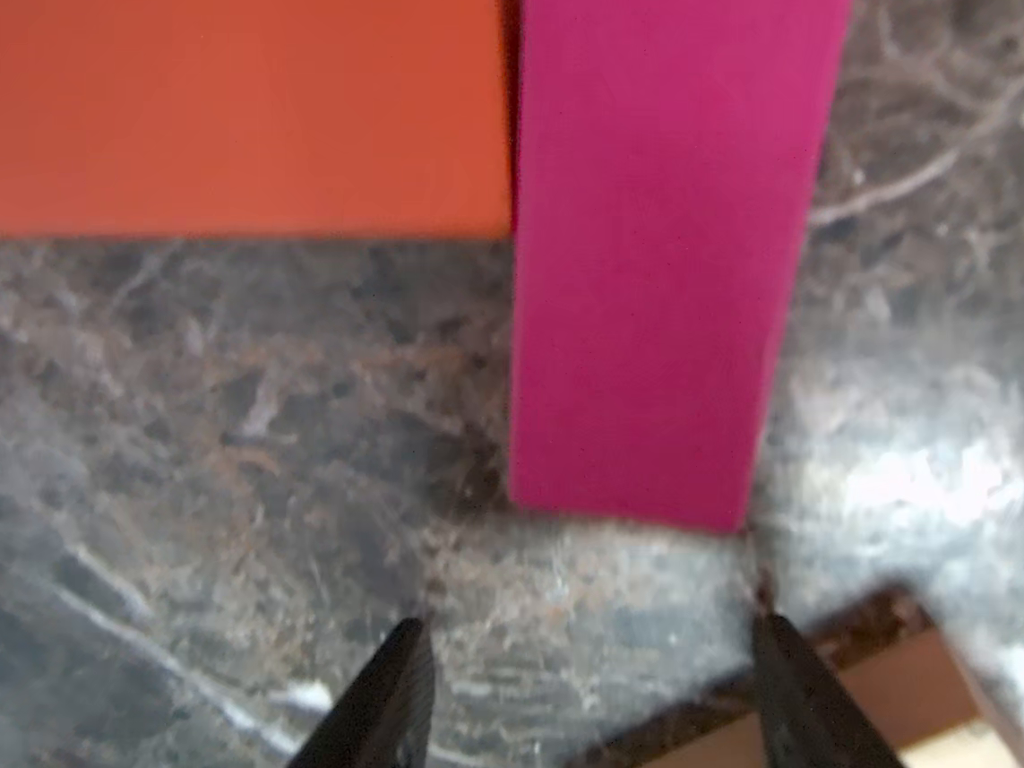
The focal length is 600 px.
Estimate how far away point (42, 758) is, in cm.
12.2
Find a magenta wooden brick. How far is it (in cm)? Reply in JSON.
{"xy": [688, 4], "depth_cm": 5.3}
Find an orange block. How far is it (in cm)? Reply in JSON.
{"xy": [204, 64], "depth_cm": 5.8}
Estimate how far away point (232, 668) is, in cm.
10.8
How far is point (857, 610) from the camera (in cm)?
9.3
